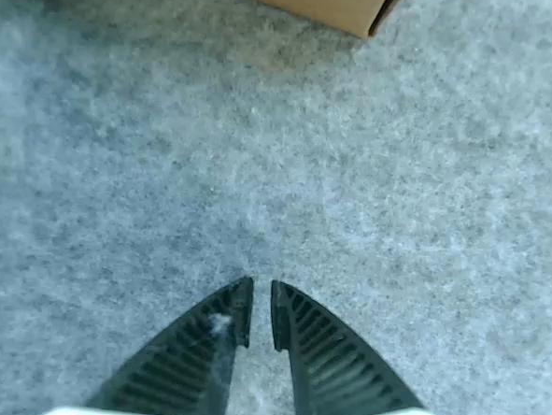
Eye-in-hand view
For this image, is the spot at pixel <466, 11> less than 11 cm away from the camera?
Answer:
no
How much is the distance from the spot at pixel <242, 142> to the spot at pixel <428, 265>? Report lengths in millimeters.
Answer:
73 mm
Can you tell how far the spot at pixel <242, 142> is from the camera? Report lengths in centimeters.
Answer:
13.7 cm
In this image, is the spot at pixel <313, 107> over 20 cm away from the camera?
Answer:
no
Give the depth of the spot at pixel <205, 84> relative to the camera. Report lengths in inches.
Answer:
5.5 in
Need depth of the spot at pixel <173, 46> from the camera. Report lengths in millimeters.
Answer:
140 mm
